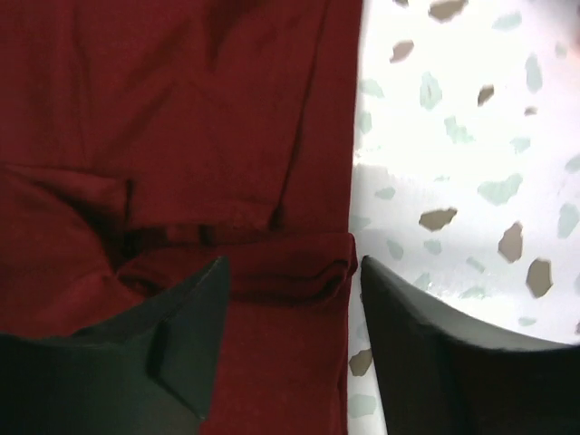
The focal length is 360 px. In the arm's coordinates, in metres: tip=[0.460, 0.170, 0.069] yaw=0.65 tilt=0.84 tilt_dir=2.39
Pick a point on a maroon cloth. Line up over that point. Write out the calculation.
Maroon cloth: at (176, 131)
Spot straight below the gripper: (307, 254)
Error right in the image ≈ -0.076 m
Error up in the image ≈ 0.067 m
Image right, in the arm's axes = (cos(yaw), sin(yaw)) = (cos(0.65), sin(0.65)) = (0.796, 0.605)
Image up, in the arm's axes = (-sin(yaw), cos(yaw)) = (-0.605, 0.796)
Move = error right × image right + error up × image up = -0.076 × (0.796, 0.605) + 0.067 × (-0.605, 0.796) = (-0.101, 0.007) m
Target = tip + move = (0.460, 0.170) + (-0.101, 0.007) = (0.359, 0.177) m
Length of the move = √((-0.101)² + 0.007²) = 0.101 m
Lined up before moving (within 0.02 m)? 0.101 ≥ 0.02, so no
